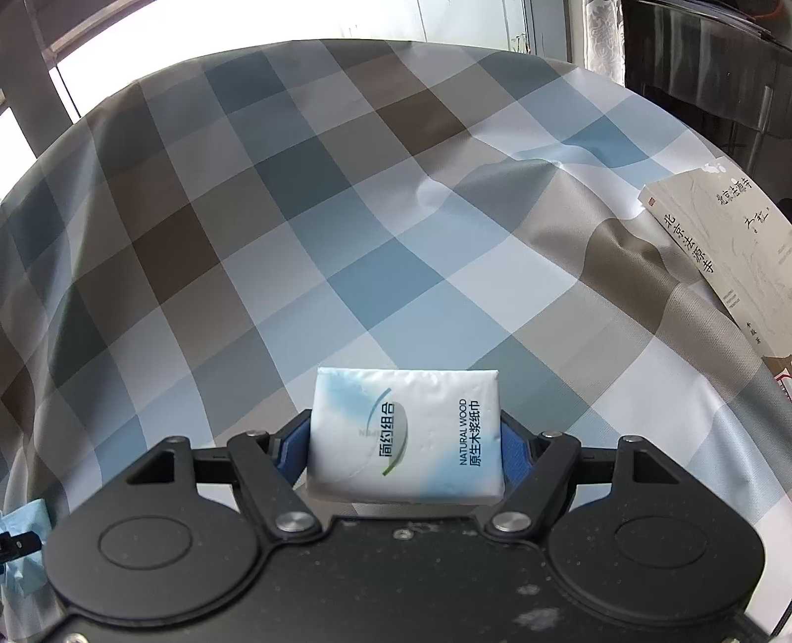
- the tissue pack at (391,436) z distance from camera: 0.122 m
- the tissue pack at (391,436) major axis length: 0.066 m
